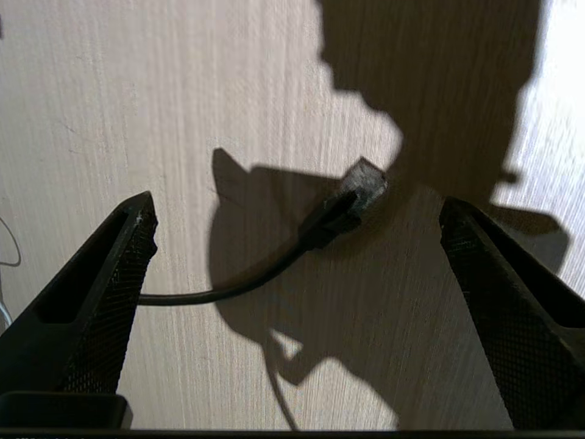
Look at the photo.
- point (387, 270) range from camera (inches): 6.0
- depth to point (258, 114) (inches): 6.2
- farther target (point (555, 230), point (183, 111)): point (183, 111)
